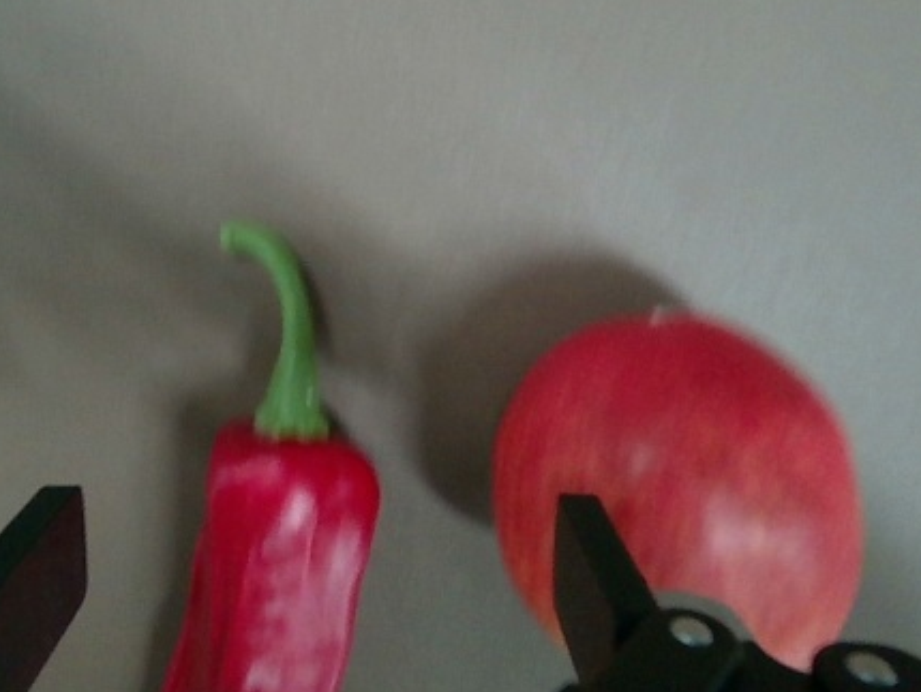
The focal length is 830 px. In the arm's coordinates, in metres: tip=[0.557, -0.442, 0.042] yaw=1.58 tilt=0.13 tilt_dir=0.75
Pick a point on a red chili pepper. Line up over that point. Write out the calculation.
Red chili pepper: at (292, 493)
Where the gripper would land: (318, 491)
Gap right in the picture: about -0.006 m
Gap up in the picture: about 0.000 m
Picture right, in the arm's axes = (cos(yaw), sin(yaw)) = (cos(1.58), sin(1.58)) = (-0.009, 1.000)
Picture up, in the arm's axes = (-sin(yaw), cos(yaw)) = (-1.000, -0.009)
Move = gap right * picture right + gap up * picture up = -0.006 * (-0.009, 1.000) + 0.000 * (-1.000, -0.009) = (0.000, -0.006) m
Target = tip + move = (0.557, -0.442) + (0.000, -0.006) = (0.557, -0.448) m
Distance to move = sqrt(0.000^2 + (-0.006)^2) = 0.006 m
Lined up to begin with (within 0.02 m)? 0.006 < 0.02, so yes
